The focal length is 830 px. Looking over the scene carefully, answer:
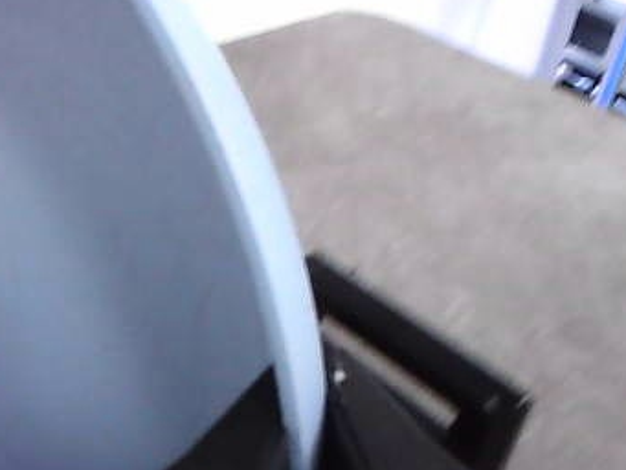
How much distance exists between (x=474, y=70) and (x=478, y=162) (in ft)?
0.60

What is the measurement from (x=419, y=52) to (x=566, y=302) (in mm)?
374

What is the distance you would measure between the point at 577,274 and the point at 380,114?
0.734ft

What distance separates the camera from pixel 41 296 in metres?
0.18

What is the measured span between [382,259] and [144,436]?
0.36 m

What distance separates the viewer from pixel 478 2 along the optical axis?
1.14 metres

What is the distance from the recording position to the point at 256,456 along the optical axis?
96 mm

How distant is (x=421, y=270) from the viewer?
0.53 meters

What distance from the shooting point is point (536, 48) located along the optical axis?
137.0 cm

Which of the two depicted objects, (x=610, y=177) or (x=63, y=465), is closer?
(x=63, y=465)

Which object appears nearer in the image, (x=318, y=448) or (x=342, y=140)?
(x=318, y=448)

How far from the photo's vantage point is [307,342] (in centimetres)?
10.8

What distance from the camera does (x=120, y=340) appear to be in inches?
6.75

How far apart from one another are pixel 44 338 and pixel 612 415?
0.35m

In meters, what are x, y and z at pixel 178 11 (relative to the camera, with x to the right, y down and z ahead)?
(-0.016, -0.027, 0.100)

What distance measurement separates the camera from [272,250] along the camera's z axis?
0.10m

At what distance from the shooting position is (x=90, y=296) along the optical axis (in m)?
0.17

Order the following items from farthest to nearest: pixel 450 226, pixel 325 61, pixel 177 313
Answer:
pixel 325 61, pixel 450 226, pixel 177 313

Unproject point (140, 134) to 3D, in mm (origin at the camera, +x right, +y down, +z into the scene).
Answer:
(-30, -17, 144)

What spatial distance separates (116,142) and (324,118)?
0.53 metres

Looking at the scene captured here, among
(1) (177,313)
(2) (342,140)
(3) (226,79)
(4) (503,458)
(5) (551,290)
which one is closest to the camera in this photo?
(3) (226,79)

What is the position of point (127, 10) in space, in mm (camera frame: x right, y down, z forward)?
(-30, -36, 134)

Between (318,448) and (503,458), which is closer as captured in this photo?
(318,448)
